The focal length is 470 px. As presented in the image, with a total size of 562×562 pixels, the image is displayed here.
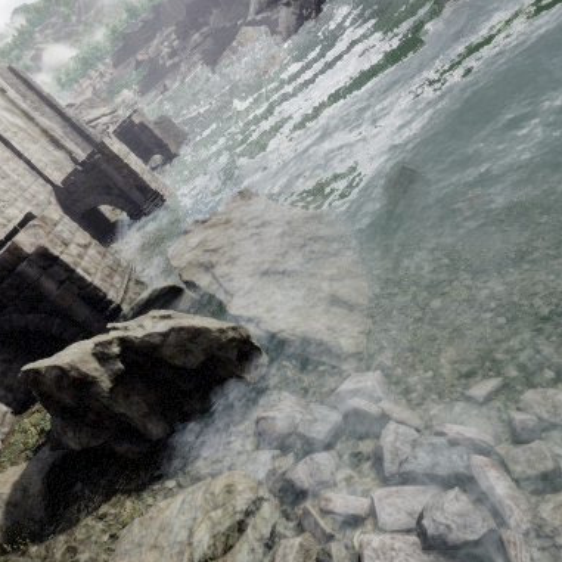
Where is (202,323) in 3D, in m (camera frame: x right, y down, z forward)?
(-1.28, 0.66, 7.67)

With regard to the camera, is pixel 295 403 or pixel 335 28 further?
pixel 335 28

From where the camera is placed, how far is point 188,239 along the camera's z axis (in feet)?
43.4

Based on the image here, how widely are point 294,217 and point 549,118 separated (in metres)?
5.51

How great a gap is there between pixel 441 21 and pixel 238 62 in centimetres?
2424

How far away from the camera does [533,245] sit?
7.32 meters

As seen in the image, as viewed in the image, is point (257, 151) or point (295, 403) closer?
point (295, 403)

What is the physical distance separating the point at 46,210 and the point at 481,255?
10395 mm

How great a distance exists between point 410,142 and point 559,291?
6.76 metres

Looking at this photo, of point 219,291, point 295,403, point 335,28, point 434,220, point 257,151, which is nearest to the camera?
point 295,403

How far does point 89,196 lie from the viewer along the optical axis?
794 inches

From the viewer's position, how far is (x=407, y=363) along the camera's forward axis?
22.8ft

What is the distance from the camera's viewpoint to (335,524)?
5.39 m

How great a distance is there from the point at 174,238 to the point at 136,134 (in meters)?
14.8

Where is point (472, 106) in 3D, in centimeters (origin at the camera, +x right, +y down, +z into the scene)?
(471, -433, 1152)

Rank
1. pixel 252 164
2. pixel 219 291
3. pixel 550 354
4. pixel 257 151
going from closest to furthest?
pixel 550 354
pixel 219 291
pixel 252 164
pixel 257 151

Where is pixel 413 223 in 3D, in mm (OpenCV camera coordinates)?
(2594, -1174, 9378)

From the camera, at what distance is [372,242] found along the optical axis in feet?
31.8

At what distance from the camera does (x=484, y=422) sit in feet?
18.5

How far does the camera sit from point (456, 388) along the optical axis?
6247mm

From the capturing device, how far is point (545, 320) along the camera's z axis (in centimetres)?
630

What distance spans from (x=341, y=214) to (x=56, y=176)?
15.6 metres

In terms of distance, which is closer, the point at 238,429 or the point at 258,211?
the point at 238,429
